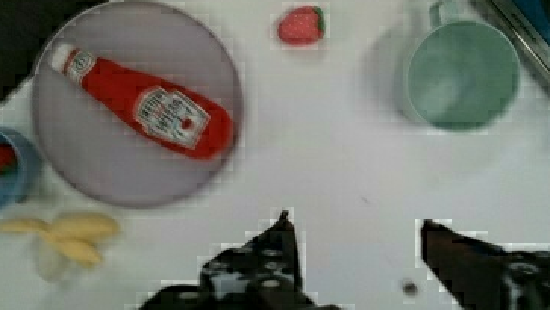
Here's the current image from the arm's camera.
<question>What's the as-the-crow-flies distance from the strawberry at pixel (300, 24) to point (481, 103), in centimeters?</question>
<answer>Estimated: 24.6 centimeters.</answer>
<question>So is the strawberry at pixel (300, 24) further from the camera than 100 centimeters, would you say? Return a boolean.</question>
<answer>False</answer>
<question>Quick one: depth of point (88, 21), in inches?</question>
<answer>The camera is 24.3 inches from point (88, 21).</answer>
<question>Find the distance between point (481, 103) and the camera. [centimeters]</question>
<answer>Approximately 58.5 centimeters.</answer>
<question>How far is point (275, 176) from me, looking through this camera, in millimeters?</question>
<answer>631 millimeters.</answer>
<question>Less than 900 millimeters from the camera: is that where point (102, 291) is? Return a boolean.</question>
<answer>True</answer>
